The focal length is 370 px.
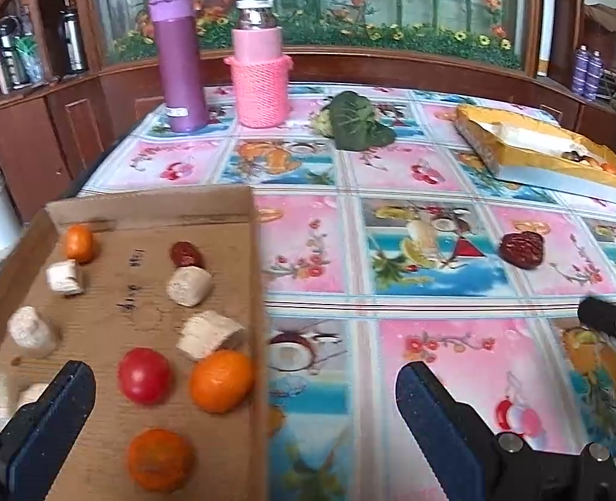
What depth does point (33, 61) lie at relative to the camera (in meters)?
1.12

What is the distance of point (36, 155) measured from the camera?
121.9cm

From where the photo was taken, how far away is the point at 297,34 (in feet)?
4.01

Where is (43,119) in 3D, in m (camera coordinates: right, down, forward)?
(-1.039, -0.547, 1.117)

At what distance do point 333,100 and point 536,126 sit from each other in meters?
0.39

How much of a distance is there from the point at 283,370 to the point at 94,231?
22.8cm

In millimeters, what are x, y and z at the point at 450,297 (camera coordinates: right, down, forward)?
(109, 35, 262)

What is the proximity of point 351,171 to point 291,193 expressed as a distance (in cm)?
8.6

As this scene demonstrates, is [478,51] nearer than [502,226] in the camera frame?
No

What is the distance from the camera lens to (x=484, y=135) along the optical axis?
0.42 m

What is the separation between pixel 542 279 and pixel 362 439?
22.2cm

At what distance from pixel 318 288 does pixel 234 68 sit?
1.168 feet

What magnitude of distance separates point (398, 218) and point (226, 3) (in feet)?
4.03

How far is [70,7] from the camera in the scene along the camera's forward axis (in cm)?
105.9

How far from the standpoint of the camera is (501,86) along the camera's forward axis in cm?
123.9

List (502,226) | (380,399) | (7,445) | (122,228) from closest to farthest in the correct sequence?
(7,445) < (380,399) < (122,228) < (502,226)

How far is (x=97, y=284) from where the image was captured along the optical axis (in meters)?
0.25

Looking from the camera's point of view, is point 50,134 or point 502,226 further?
point 50,134

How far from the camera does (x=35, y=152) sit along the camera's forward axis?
3.958ft

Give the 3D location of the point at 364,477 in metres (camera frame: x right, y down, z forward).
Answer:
(0.034, 0.115, 0.161)

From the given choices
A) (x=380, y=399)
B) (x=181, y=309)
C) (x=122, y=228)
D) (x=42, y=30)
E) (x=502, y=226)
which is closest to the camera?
(x=380, y=399)

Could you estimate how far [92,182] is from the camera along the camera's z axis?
37.7cm
